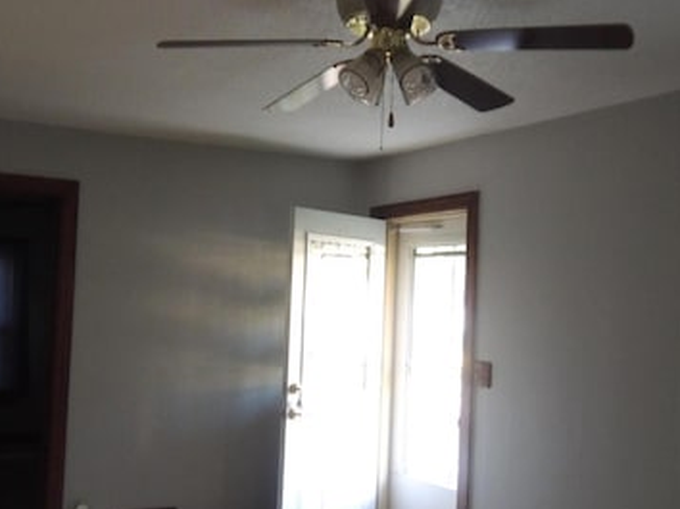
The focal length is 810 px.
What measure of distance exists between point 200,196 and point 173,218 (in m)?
0.21

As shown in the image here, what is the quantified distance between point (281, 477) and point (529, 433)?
4.42 ft

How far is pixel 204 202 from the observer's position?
15.9 ft

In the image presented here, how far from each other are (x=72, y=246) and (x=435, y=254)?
2.14 meters

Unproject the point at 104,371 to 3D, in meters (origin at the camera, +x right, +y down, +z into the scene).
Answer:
(-1.32, 0.66, 4.46)

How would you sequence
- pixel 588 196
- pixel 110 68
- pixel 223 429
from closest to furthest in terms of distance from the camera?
pixel 110 68, pixel 588 196, pixel 223 429

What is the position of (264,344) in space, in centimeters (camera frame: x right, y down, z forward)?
(-47, 56, 499)

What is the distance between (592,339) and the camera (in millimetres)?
3771

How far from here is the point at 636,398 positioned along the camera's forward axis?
11.6ft

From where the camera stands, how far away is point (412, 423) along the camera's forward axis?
4997mm

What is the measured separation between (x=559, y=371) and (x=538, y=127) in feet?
3.97

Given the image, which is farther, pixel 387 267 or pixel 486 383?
pixel 387 267

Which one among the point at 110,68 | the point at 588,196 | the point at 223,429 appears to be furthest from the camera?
the point at 223,429

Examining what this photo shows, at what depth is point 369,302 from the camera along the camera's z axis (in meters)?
4.90

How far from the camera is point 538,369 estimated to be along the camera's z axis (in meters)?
4.01

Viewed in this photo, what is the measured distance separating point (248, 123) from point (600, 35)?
97.7 inches

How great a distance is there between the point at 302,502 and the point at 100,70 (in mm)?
2586

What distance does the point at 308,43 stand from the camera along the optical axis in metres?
2.27

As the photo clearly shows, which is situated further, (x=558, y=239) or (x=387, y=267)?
(x=387, y=267)

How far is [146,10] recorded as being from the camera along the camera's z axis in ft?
8.63

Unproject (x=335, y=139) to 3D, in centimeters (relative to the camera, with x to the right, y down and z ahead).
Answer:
(-3, -65, 464)

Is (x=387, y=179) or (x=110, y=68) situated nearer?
(x=110, y=68)

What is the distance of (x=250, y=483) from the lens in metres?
4.88
